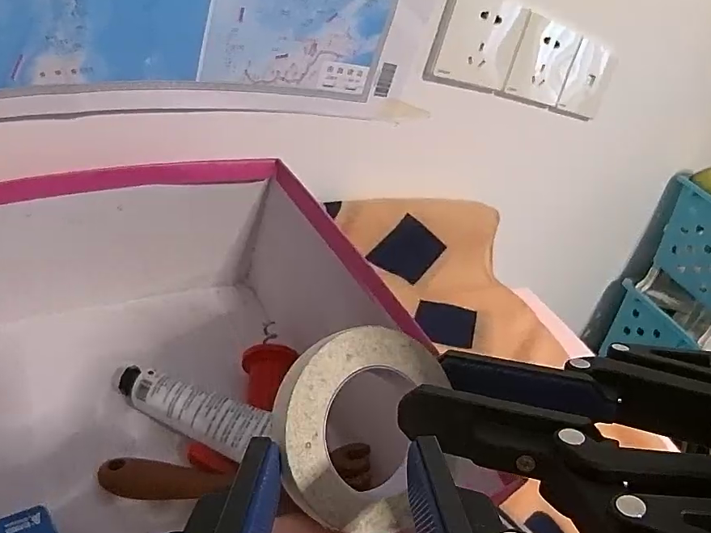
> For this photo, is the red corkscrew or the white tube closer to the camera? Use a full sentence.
In the depth comparison of the red corkscrew and the white tube, the closer one is the white tube.
